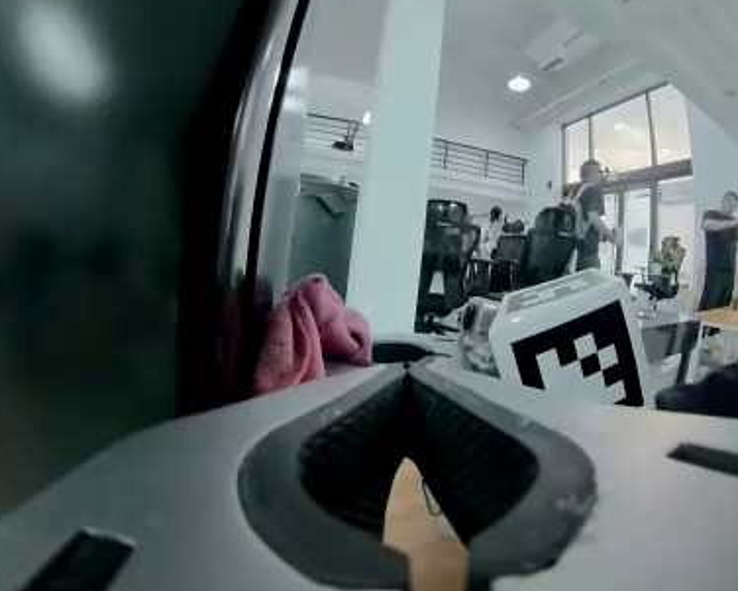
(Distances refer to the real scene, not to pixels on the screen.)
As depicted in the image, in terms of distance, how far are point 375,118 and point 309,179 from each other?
1.739 ft

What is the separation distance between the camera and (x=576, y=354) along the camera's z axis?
0.340 feet

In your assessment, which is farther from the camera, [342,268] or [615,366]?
[342,268]

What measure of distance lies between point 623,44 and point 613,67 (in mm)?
3957

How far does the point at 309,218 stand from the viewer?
1.33 metres

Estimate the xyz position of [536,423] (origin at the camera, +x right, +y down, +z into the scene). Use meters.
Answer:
(0.042, 0.035, 0.071)

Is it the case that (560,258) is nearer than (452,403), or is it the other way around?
(452,403)

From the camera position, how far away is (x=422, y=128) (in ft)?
2.88

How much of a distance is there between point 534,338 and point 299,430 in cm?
8.9

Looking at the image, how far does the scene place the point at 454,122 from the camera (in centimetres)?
614.0

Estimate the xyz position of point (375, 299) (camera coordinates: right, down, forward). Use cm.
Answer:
(2.2, 1.4, 98.1)

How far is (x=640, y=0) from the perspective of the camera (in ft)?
2.60

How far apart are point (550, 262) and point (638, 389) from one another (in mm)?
1940

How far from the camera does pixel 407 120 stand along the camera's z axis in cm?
86.3

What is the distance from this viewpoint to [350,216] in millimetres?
1340

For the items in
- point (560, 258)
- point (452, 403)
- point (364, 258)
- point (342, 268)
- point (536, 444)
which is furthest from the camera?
point (560, 258)

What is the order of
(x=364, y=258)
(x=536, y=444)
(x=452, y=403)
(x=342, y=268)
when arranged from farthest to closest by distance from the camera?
1. (x=342, y=268)
2. (x=364, y=258)
3. (x=452, y=403)
4. (x=536, y=444)

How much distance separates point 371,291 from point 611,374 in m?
0.88

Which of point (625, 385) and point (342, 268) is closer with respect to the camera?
point (625, 385)

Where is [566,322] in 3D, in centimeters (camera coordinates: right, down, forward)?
(7.7, 1.4, 10.5)

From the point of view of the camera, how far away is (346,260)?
138.0cm

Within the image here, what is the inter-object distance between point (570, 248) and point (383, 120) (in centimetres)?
160.1

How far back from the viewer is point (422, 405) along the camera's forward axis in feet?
0.34
